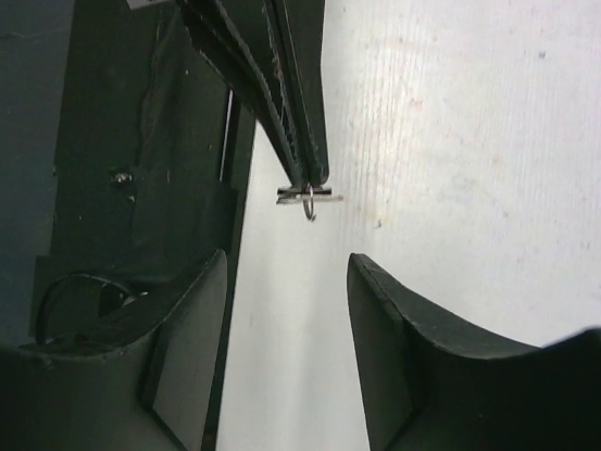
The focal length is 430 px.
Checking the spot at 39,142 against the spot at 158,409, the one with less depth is the spot at 158,409.
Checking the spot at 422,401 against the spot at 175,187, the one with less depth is the spot at 422,401.
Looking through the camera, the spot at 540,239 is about 341 mm away.
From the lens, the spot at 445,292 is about 341 mm away.
